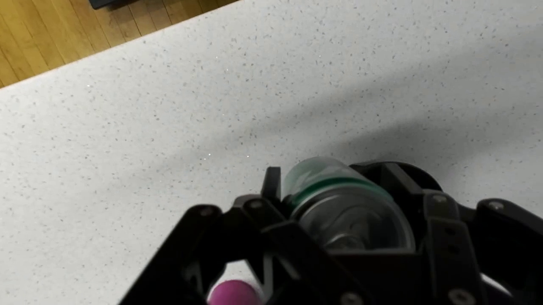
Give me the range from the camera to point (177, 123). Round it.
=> about 13 inches
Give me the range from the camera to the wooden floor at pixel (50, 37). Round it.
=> about 44 inches
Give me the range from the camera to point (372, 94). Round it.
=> about 13 inches
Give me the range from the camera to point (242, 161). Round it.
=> about 13 inches
